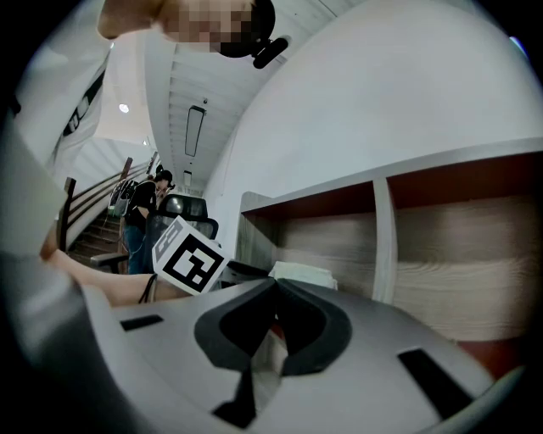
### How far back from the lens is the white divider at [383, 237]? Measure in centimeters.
8.0

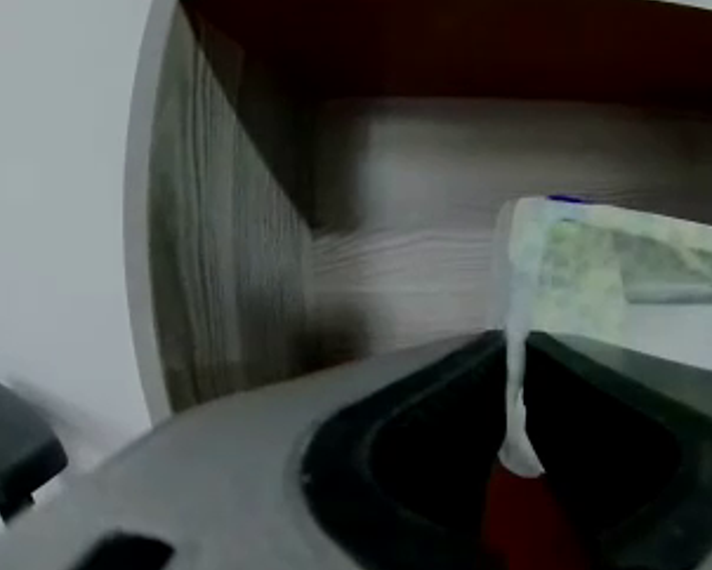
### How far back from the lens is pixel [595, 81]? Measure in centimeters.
13.4

